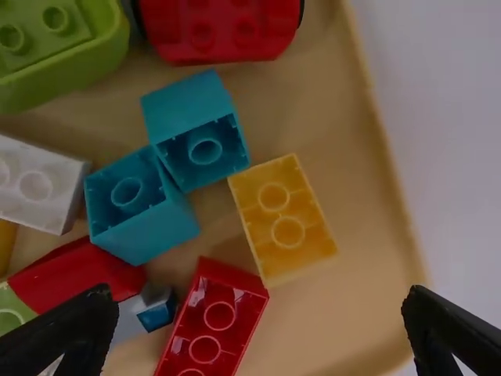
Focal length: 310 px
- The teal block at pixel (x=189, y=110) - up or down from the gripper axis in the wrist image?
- up
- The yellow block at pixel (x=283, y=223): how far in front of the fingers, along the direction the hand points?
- ~3.6 centimetres
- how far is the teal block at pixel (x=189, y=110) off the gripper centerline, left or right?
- 2.5 centimetres to the left
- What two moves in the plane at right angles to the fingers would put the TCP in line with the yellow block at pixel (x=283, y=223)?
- 1.0 centimetres to the right, 0.6 centimetres up
